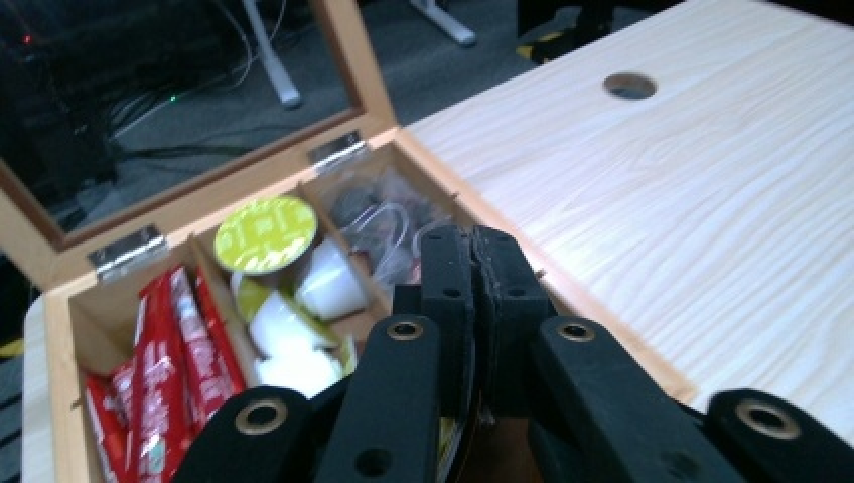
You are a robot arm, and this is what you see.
With the gripper opened to 20 mm, will the lime-green foil lid fit between the fingers? Format: JSON
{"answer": false}
How far off is the lime-green foil lid from whoever took this picture, in mm? Format: JSON
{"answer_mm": 227}
